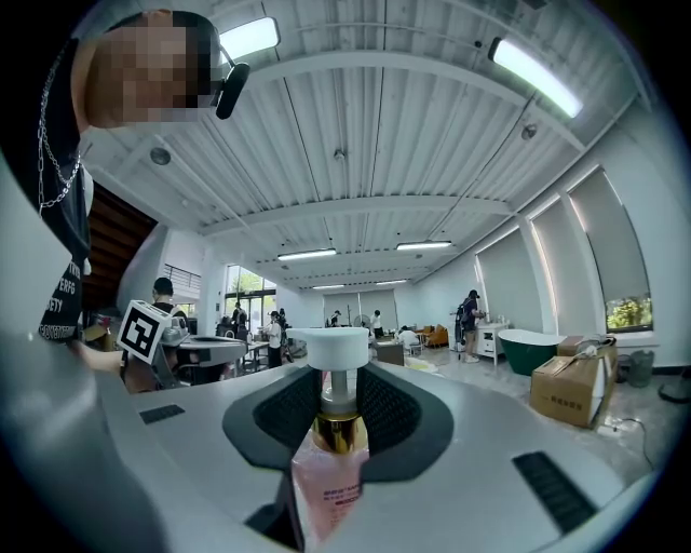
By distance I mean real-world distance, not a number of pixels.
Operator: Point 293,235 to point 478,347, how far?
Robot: Roughly 4.61m.
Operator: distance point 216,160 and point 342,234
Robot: Roughly 2.37m.
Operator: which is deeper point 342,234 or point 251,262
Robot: Point 251,262.
